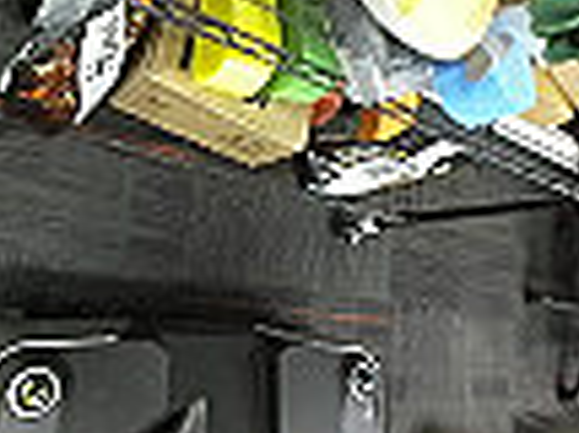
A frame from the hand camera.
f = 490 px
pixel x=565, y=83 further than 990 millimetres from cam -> No
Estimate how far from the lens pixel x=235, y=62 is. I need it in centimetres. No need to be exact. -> 57 centimetres
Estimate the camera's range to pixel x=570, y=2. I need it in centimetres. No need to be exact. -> 39 centimetres
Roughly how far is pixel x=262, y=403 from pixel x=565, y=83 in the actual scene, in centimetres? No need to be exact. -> 63 centimetres
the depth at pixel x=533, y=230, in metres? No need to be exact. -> 1.89 metres
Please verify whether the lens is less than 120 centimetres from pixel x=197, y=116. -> Yes
